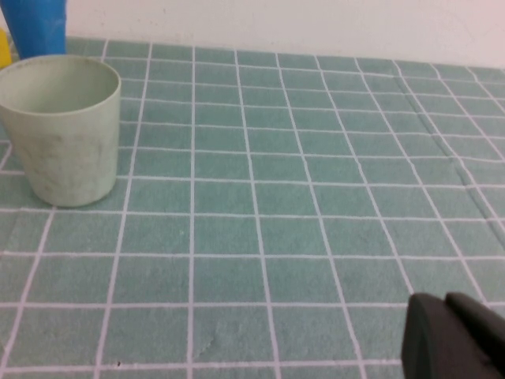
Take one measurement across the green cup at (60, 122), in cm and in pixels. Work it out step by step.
Real span ≈ 10.8 cm
Endpoints: (60, 54), (60, 206)
Span in pixels = 206 - 54 = 152 px
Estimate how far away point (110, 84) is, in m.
0.340
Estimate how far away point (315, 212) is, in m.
0.382
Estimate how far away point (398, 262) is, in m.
0.352
